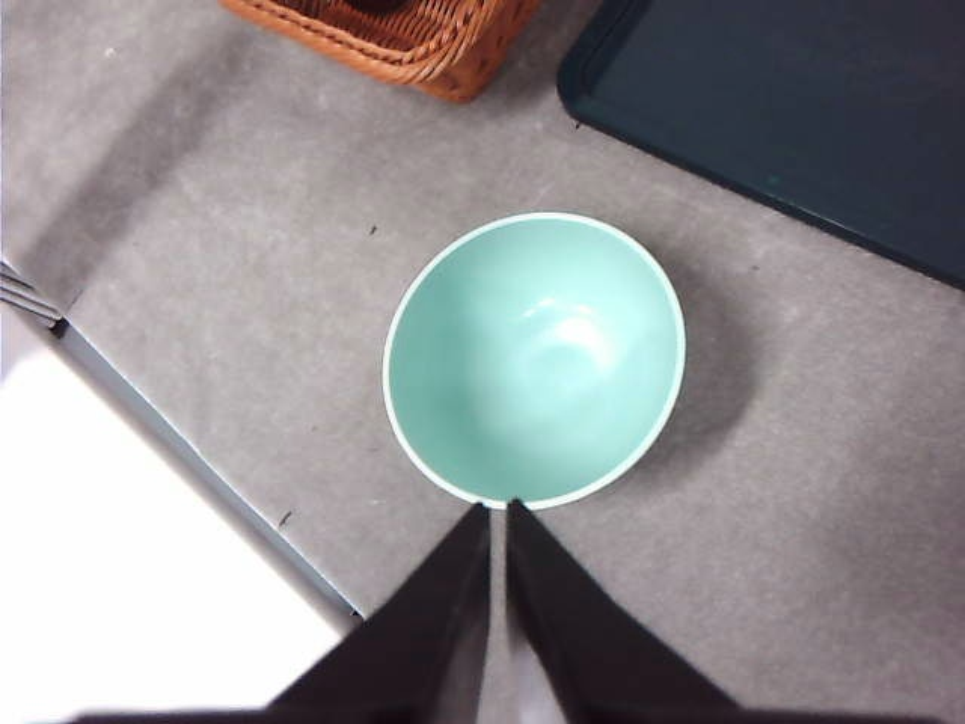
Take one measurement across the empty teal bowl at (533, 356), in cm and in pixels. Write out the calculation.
True span ≈ 11.9 cm
Edges: (384, 347), (682, 372)
Span in pixels = √((682 - 384)² + (372 - 347)²) = 299 px
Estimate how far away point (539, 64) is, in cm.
36.9
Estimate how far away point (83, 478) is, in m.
0.388
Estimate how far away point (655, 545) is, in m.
0.277
